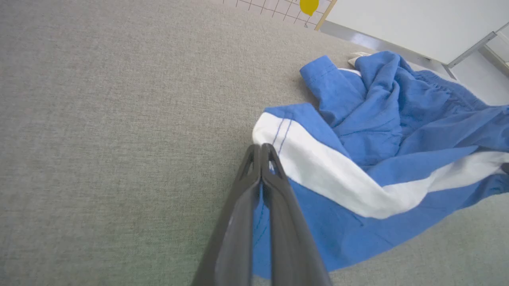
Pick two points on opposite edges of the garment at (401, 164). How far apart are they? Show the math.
Physical span ~ 18.7 cm
Endpoints: (355, 70), (431, 225)
Apparent span = sqrt((431 - 355)**2 + (225 - 70)**2) = 173 px
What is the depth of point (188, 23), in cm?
22.5
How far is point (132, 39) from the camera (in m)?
0.189
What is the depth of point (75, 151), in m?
0.130
